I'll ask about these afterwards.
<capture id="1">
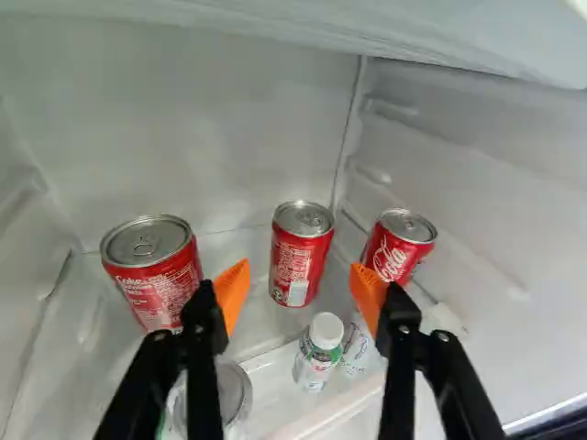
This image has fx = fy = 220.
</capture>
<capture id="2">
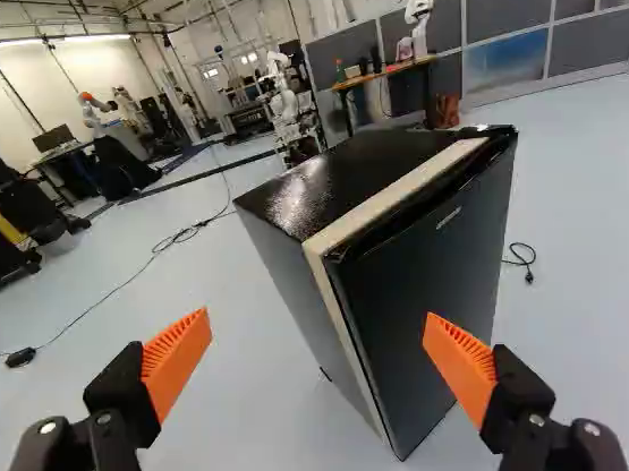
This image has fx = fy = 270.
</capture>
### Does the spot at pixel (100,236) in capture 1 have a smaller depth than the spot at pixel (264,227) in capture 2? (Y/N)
Y

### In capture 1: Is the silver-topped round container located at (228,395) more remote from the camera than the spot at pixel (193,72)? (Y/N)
N

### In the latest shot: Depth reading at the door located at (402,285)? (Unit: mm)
around 452 mm

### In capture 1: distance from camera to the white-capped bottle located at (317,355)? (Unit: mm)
around 258 mm

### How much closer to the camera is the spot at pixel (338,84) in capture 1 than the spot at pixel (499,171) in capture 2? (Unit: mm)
225 mm

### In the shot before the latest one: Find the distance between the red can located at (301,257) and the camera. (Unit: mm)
around 189 mm

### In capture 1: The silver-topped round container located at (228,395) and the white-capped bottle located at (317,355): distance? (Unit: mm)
around 110 mm

